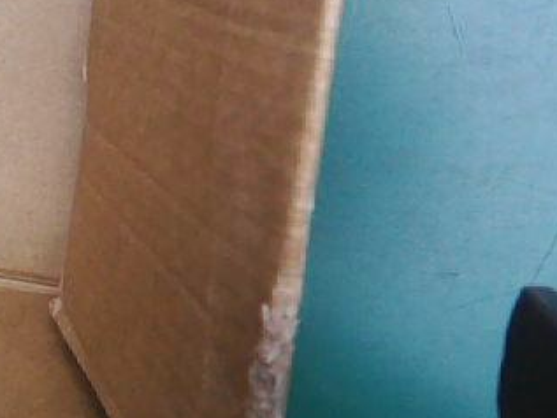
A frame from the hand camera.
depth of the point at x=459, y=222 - 0.235 m
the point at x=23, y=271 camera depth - 0.238 m
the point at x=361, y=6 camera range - 0.222 m
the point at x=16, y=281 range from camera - 0.236 m
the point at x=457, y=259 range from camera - 0.238 m
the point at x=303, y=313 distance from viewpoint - 0.243 m
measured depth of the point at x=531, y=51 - 0.224 m
